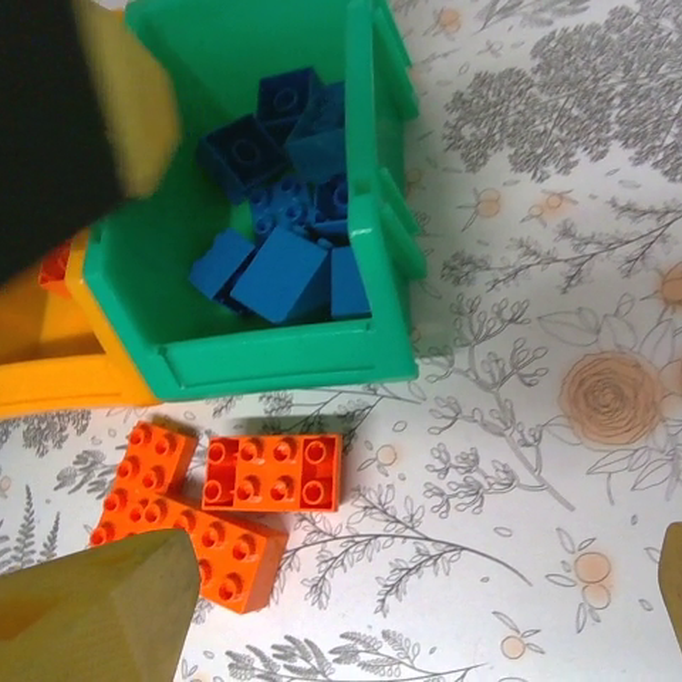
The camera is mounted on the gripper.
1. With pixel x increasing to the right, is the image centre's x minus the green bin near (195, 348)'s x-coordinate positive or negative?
Positive
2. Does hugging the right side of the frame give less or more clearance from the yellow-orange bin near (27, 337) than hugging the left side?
More
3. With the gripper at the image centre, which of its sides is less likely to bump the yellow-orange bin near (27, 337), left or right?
Right
